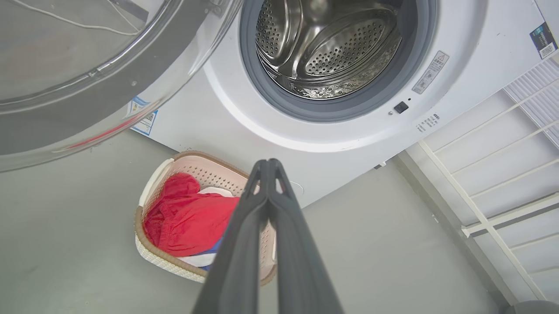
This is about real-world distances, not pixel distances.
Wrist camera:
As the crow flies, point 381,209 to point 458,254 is 80.0cm.
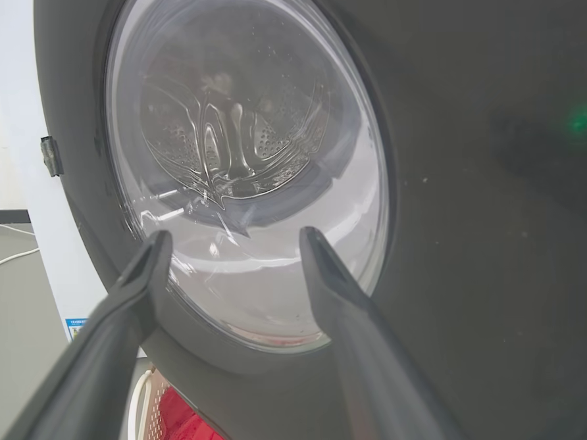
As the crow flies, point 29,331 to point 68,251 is 35.6cm.
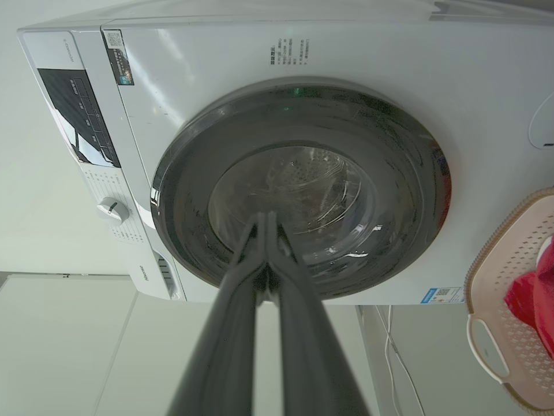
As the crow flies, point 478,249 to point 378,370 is 91.1cm.
